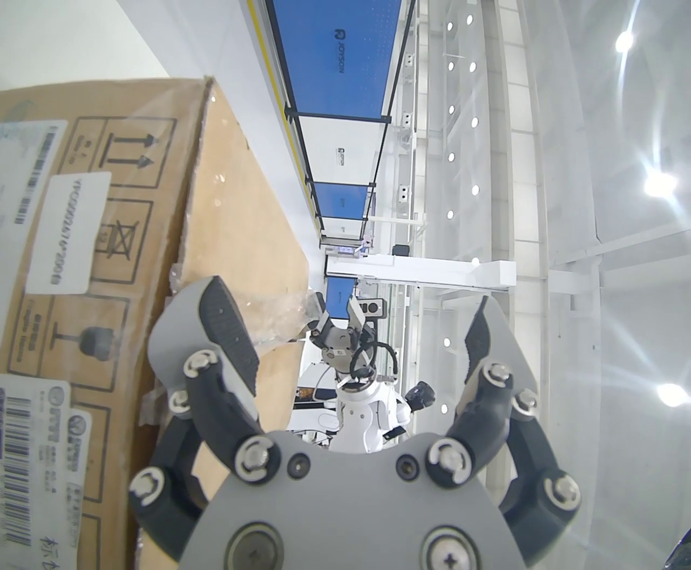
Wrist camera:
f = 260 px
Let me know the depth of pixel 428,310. 6.86 m
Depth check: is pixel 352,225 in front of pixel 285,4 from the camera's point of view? No
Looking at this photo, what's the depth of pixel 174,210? 0.10 m
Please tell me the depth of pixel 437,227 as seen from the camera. 6.91 m
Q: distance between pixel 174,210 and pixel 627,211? 5.36 m
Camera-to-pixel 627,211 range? 3.45 m
